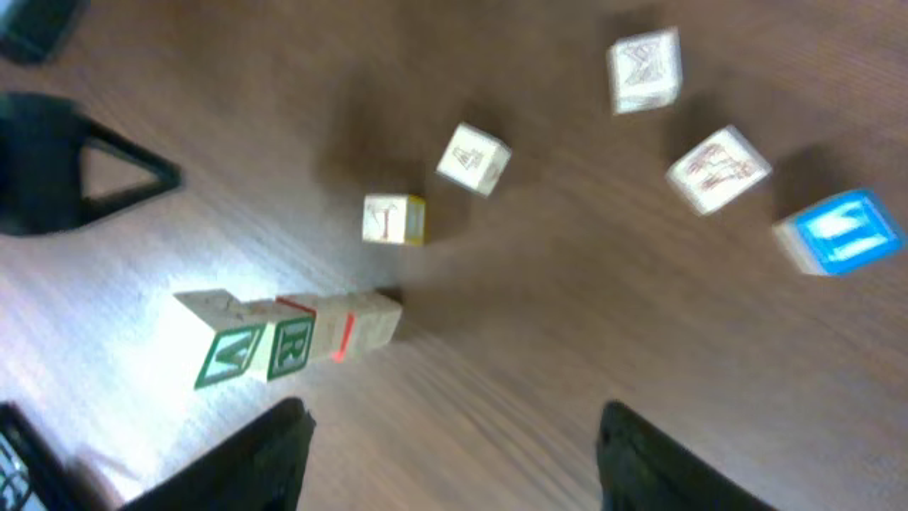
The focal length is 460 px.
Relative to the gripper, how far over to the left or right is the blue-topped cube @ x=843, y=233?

181 millimeters to the right.

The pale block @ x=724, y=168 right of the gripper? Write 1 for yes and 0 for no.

1

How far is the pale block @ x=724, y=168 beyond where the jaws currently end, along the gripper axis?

Around 155 millimeters.

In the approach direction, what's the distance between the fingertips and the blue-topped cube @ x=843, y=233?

Around 125 millimeters.

